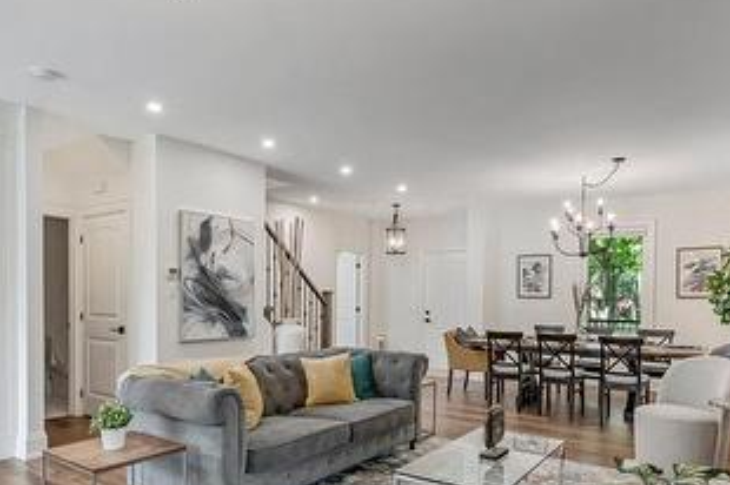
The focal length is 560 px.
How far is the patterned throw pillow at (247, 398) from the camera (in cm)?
346.3
